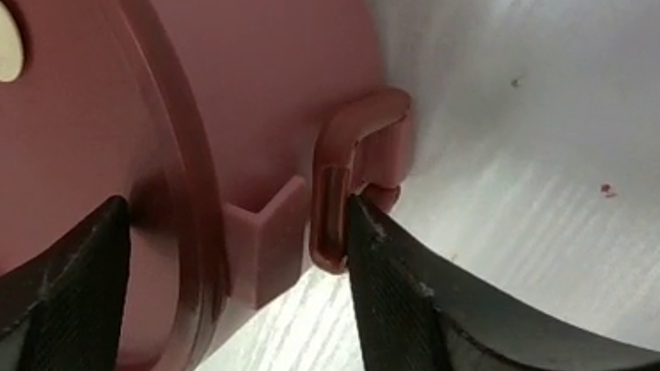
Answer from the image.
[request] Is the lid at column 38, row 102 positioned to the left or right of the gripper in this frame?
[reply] Left.
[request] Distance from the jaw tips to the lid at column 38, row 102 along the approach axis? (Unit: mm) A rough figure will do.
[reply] 23 millimetres.
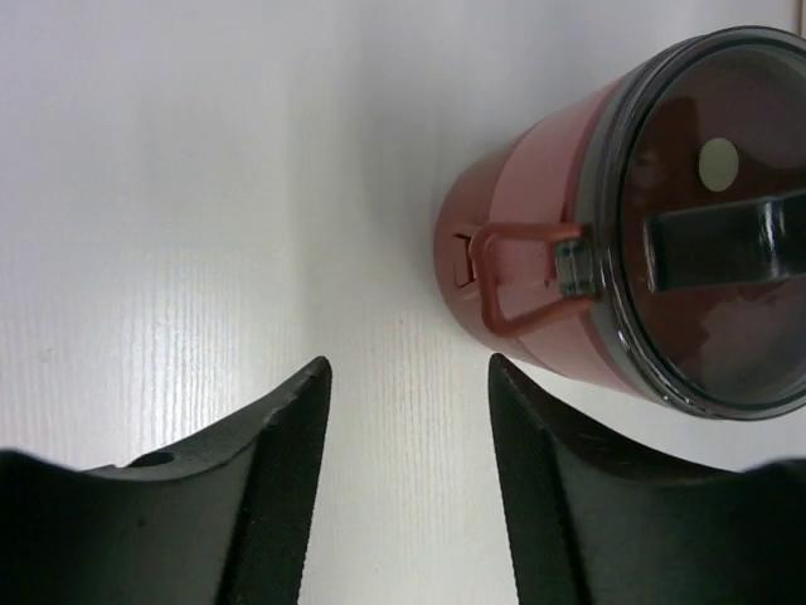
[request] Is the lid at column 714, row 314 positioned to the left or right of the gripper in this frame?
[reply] Right.
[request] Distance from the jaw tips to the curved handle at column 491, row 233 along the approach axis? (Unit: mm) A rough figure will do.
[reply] 63 millimetres.
